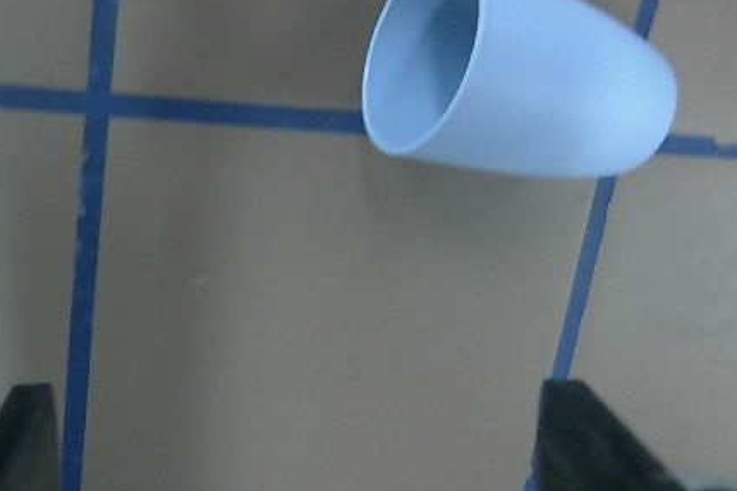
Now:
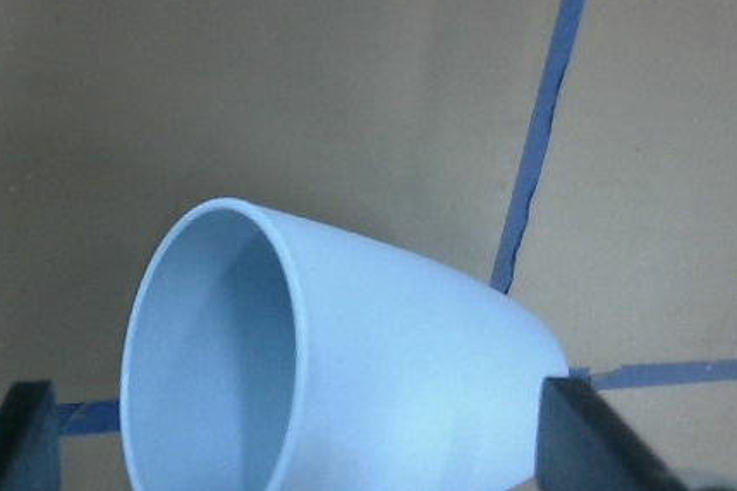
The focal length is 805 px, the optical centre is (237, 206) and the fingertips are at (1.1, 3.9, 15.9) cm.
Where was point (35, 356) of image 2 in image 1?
[310, 73]
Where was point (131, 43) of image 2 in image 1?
out of view
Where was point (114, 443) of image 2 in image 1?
[353, 141]
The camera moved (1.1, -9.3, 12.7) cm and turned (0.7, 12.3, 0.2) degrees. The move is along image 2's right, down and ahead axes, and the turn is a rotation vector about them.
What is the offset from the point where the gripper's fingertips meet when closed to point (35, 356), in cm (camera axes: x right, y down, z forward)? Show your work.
Same point in image 1: (310, 73)
Lens distortion: small
Without the rotation = (310, 73) rotated by (-0.7, -12.3, -0.2) degrees = (136, 83)
Shift in y = 83 − 356 = -273 px
Pixels from centre = 83 − 206 = -123 px
Depth = (focal length × move down − pixels from centre × move ahead) / shift = (805 × (-9.3) − (-123) × 12.7) / (-273) = (-7486.5 − (-1562.1)) / (-273) = -5924.4 / (-273) = 21.7 cm
Right of the camera = (x − centre x) × depth / focal length = (35 − 237) × 21.7 / 805 = -5.4 cm
Down from the camera = (y − centre y) × depth / focal length = (356 − 206) × 21.7 / 805 = 4.0 cm
From the fingertips = (right, down, depth) − fingertips = (-5.4, 4.0, 21.7) − (1.1, 3.9, 15.9) = (-6.5, 0.1, 5.8) cm
Between the fingers? no
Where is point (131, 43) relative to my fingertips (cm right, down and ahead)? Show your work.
Same point in image 1: out of view, so can't triangulate
Estimated depth ≈ 20.1 cm
Right of the camera = (x − centre x) × depth / focal length = (131 − 237) × 20.1 / 805 = -2.6 cm
Down from the camera = (y − centre y) × depth / focal length = (43 − 206) × 20.1 / 805 = -4.1 cm
From the fingertips = (right, down, depth) − fingertips = (-2.6, -4.1, 20.1) − (1.1, 3.9, 15.9) = (-3.7, -8.0, 4.2) cm
Between the fingers? no
